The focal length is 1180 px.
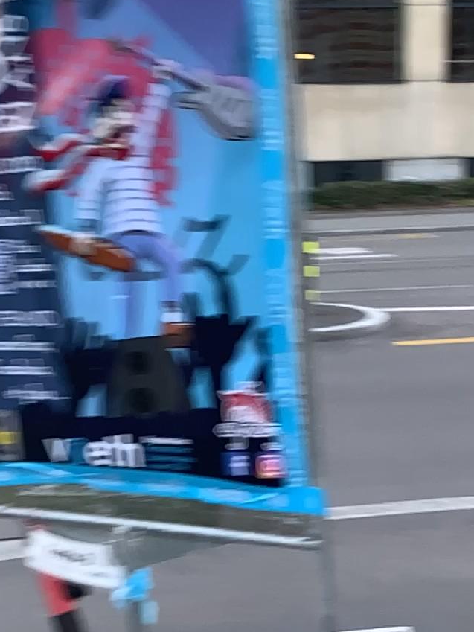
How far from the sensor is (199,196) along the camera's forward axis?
212 cm

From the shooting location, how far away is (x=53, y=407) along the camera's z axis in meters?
2.40

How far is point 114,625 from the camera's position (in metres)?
4.40

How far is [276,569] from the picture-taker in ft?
15.0

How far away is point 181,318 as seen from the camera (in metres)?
2.18

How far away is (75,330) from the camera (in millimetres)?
2331

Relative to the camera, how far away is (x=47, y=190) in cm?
232

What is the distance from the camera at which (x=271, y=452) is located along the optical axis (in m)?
2.13

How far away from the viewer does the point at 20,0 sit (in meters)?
2.30
